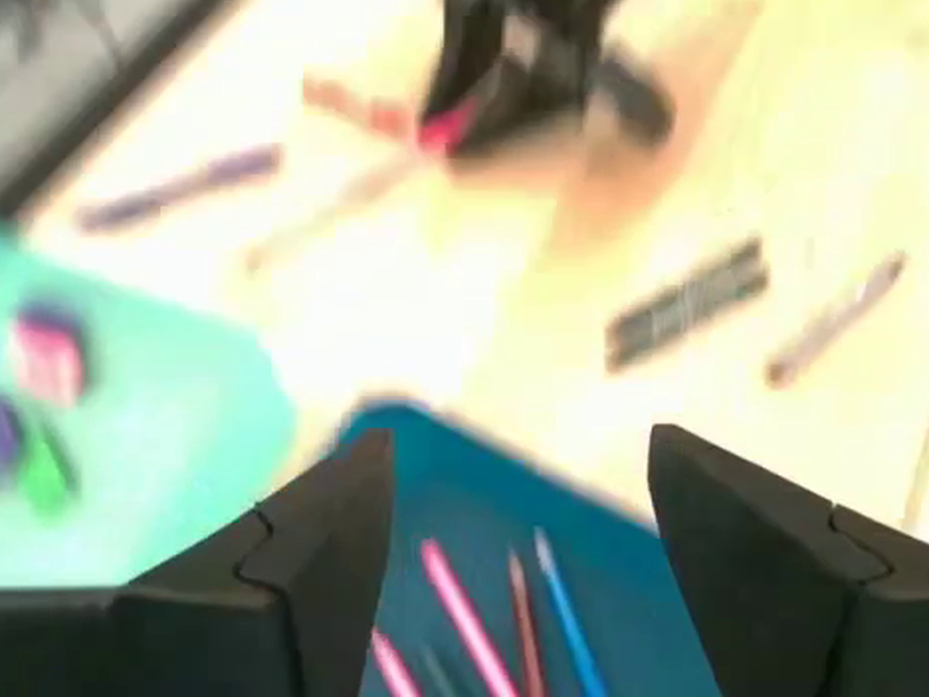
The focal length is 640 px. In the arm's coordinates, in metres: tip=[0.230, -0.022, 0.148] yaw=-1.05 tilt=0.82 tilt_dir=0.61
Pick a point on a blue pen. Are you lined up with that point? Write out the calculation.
Blue pen: at (587, 668)
Spot straight below the gripper: (533, 577)
Error right in the picture: about 0.018 m
Error up in the picture: about -0.032 m
Picture right, in the arm's axes = (cos(yaw), sin(yaw)) = (cos(-1.05), sin(-1.05)) = (0.498, -0.867)
Picture up, in the arm's axes = (-sin(yaw), cos(yaw)) = (0.867, 0.498)
Move = error right * picture right + error up * picture up = 0.018 * (0.498, -0.867) + (-0.032) * (0.867, 0.498) = (-0.019, -0.032) m
Target = tip + move = (0.230, -0.022) + (-0.019, -0.032) = (0.211, -0.054) m
Distance to move = sqrt((-0.019)^2 + (-0.032)^2) = 0.037 m
Lined up (within 0.02 m)? 0.037 >= 0.02, so no
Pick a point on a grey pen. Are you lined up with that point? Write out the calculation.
Grey pen: at (799, 353)
Spot straight below the gripper: (533, 577)
Error right in the picture: about 0.122 m
Error up in the picture: about 0.092 m
Picture right, in the arm's axes = (cos(yaw), sin(yaw)) = (cos(-1.05), sin(-1.05)) = (0.498, -0.867)
Picture up, in the arm's axes = (-sin(yaw), cos(yaw)) = (0.867, 0.498)
Move = error right * picture right + error up * picture up = 0.122 * (0.498, -0.867) + 0.092 * (0.867, 0.498) = (0.141, -0.060) m
Target = tip + move = (0.230, -0.022) + (0.141, -0.060) = (0.371, -0.082) m
Distance to move = sqrt(0.141^2 + (-0.060)^2) = 0.153 m
Lined up (within 0.02 m)? 0.153 >= 0.02, so no
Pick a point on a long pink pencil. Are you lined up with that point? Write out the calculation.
Long pink pencil: at (458, 608)
Spot straight below the gripper: (533, 577)
Error right in the picture: about -0.031 m
Error up in the picture: about -0.011 m
Picture right, in the arm's axes = (cos(yaw), sin(yaw)) = (cos(-1.05), sin(-1.05)) = (0.498, -0.867)
Picture up, in the arm's axes = (-sin(yaw), cos(yaw)) = (0.867, 0.498)
Move = error right * picture right + error up * picture up = -0.031 * (0.498, -0.867) + (-0.011) * (0.867, 0.498) = (-0.025, 0.021) m
Target = tip + move = (0.230, -0.022) + (-0.025, 0.021) = (0.205, -0.001) m
Distance to move = sqrt((-0.025)^2 + 0.021^2) = 0.033 m
Lined up (within 0.02 m)? 0.033 >= 0.02, so no
